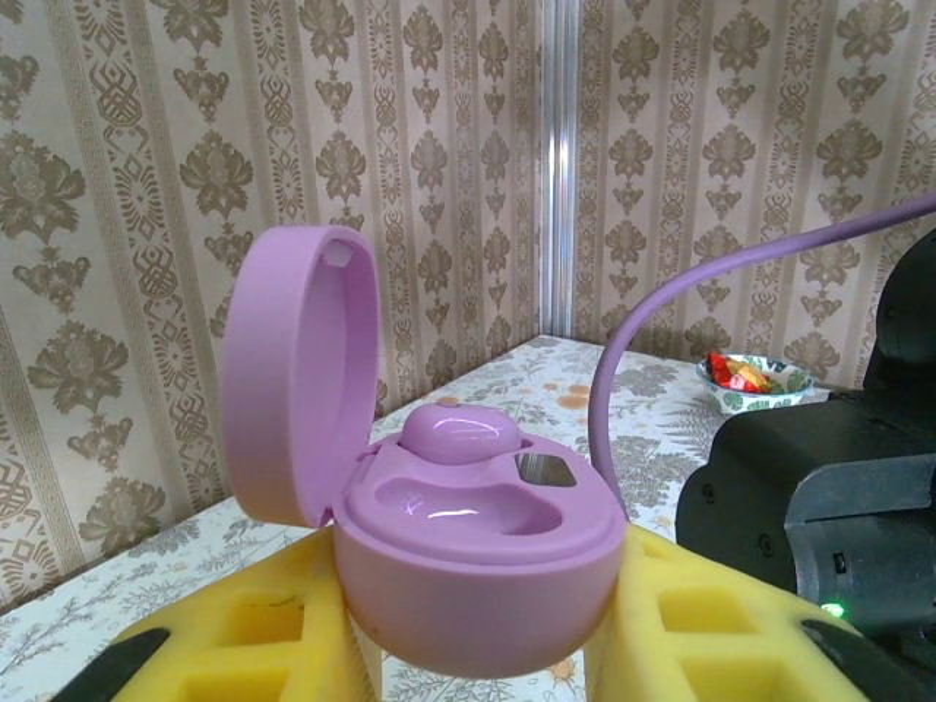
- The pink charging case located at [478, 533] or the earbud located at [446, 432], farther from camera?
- the earbud
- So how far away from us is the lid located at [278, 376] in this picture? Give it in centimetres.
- approximately 5.8 centimetres
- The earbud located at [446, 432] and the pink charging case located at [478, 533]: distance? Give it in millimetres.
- approximately 28 millimetres
